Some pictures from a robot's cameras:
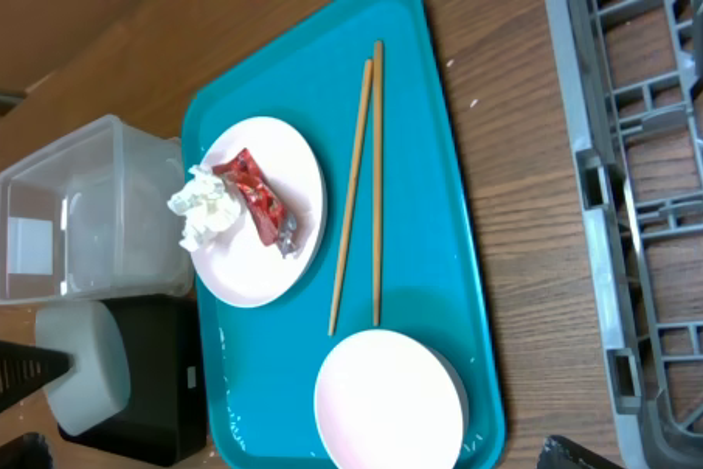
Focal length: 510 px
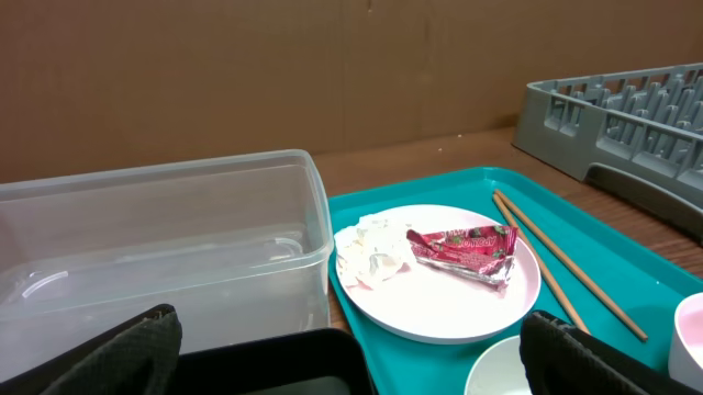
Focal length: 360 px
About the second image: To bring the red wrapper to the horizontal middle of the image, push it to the left.
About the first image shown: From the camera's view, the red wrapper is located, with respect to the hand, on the left.
